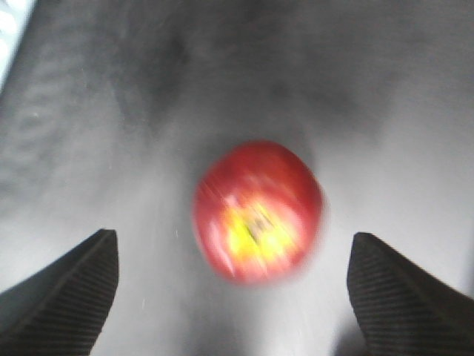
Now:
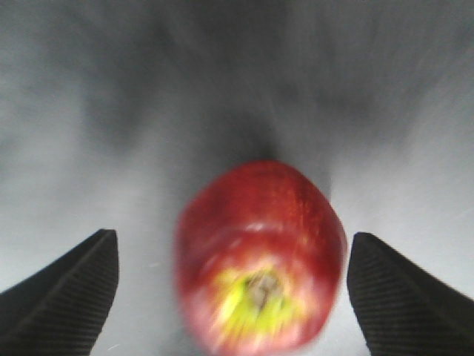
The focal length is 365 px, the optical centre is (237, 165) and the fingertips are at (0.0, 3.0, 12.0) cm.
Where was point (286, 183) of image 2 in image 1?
[273, 151]
